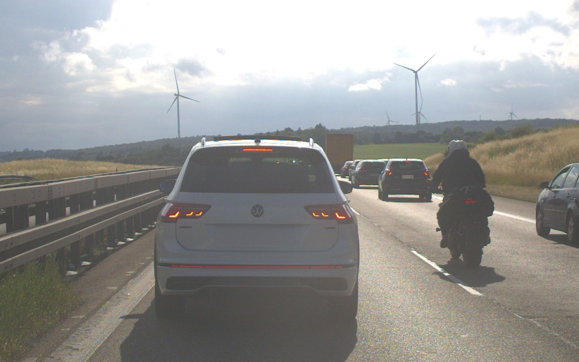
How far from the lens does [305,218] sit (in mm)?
10141

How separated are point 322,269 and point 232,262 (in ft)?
2.43

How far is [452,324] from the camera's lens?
36.3 feet

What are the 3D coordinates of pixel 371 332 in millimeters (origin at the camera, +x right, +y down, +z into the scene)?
(702, 1287, 10451)

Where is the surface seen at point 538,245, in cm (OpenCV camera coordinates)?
(420, 108, 2062)

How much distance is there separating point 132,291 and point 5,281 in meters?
3.17

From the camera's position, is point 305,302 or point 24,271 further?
point 24,271

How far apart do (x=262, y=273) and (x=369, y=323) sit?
4.61ft

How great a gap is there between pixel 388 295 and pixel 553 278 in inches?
121

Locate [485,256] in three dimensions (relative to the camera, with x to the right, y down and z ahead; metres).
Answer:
(2.52, 0.97, 15.67)

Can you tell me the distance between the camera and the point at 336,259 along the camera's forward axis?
33.1 feet

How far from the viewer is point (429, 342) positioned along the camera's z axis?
10.0 m

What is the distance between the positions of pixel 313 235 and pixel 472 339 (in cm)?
156

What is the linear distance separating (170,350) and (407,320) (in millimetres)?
2637

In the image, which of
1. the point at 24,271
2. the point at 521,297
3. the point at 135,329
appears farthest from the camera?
the point at 521,297

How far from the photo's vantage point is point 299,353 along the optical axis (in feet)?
30.9

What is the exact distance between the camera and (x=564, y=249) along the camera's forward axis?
20.0 m

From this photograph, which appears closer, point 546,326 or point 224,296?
point 224,296

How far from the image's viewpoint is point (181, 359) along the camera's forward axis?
31.9 ft

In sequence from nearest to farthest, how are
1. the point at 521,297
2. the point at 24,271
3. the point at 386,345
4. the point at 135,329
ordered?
the point at 386,345 < the point at 135,329 < the point at 24,271 < the point at 521,297

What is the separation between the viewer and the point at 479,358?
9.05m

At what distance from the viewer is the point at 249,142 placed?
1223cm

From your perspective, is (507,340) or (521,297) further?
(521,297)
